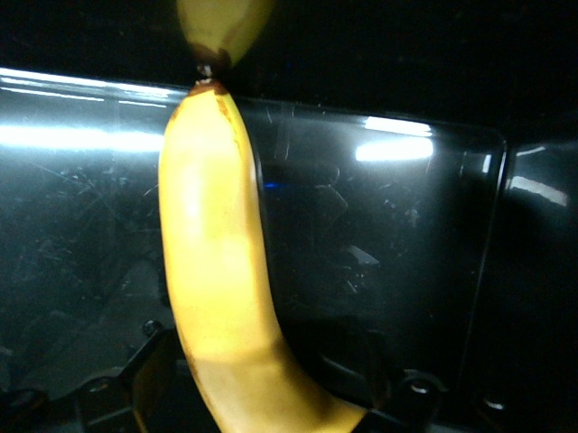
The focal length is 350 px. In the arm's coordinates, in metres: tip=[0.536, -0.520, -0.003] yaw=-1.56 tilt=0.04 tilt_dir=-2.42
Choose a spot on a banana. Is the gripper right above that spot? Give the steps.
Banana: at (256, 390)
Going straight down, the gripper lands at: (269, 352)
Error right in the picture ~ -0.003 m
Error up in the picture ~ 0.006 m, after correcting for the viewing angle (in raw pixels, the point is below the landing spot)
Picture right, in the arm's axes = (cos(yaw), sin(yaw)) = (cos(-1.56), sin(-1.56)) = (0.011, -1.000)
Picture up, in the arm's axes = (-sin(yaw), cos(yaw)) = (1.000, 0.011)
Move = error right * picture right + error up * picture up = -0.003 * (0.011, -1.000) + 0.006 * (1.000, 0.011) = (0.006, 0.003) m
Target = tip + move = (0.536, -0.520) + (0.006, 0.003) = (0.542, -0.517) m
Distance to move = sqrt(0.006**2 + 0.003**2) = 0.007 m
Lined up (within 0.02 m)? 0.007 < 0.02, so yes
